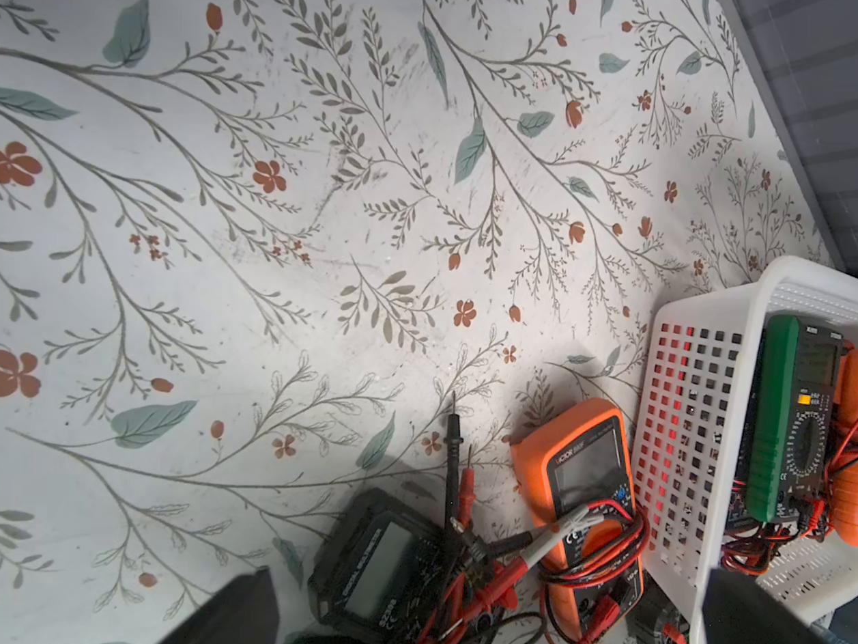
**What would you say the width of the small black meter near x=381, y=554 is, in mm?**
61 millimeters

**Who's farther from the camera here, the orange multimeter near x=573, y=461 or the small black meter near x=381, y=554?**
The orange multimeter

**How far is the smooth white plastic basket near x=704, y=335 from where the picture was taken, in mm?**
323 millimeters

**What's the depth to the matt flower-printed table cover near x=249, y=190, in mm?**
217 millimeters

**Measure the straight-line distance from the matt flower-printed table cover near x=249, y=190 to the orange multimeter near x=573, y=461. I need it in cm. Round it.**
24 centimeters

